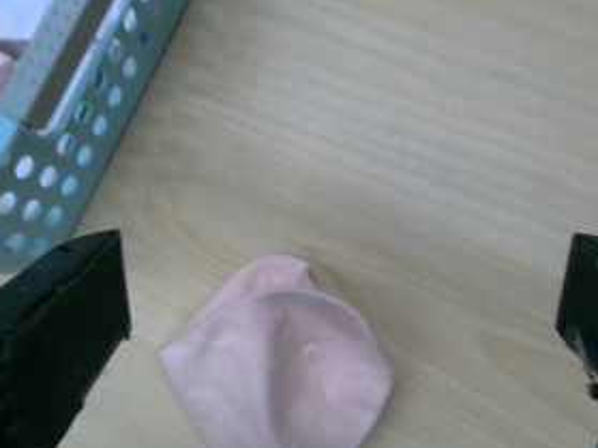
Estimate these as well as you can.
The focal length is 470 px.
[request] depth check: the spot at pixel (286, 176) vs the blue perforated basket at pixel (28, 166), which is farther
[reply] The spot at pixel (286, 176).
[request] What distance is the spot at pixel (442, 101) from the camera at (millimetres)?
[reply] 219 mm.
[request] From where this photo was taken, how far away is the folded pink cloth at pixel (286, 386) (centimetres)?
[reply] 20.4 cm.
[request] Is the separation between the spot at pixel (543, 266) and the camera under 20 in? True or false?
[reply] True.
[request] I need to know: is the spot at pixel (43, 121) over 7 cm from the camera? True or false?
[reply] True.
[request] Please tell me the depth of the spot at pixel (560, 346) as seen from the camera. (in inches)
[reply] 7.8 in.
